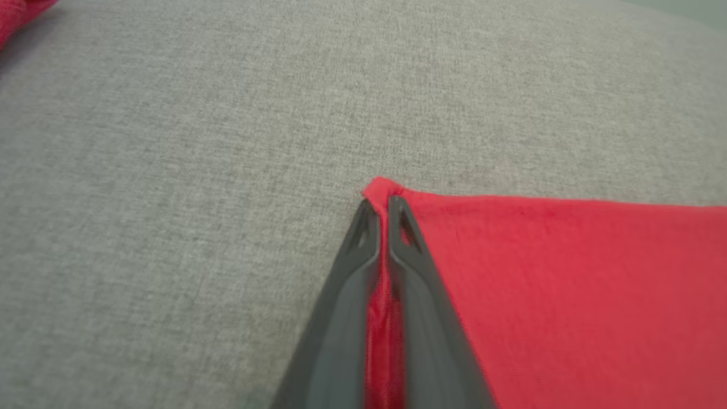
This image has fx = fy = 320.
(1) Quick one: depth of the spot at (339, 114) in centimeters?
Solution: 12.0 centimetres
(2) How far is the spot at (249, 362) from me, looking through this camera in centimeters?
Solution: 8.0 centimetres
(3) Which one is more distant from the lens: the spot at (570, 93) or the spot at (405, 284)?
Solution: the spot at (570, 93)
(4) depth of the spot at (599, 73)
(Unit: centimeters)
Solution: 14.7 centimetres
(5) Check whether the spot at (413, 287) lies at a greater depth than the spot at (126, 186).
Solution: nope
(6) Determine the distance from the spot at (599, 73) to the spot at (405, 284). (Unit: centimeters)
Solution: 15.5 centimetres
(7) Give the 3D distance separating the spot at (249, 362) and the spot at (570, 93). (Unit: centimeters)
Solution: 16.3 centimetres
